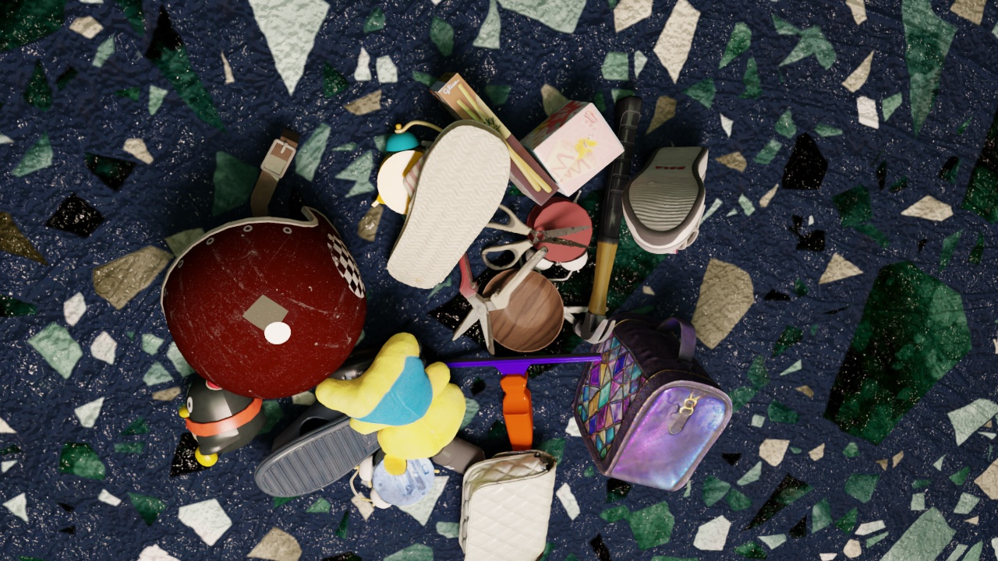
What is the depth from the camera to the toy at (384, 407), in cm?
92.5
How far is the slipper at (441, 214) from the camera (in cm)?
89.9
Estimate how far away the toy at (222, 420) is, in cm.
92.9
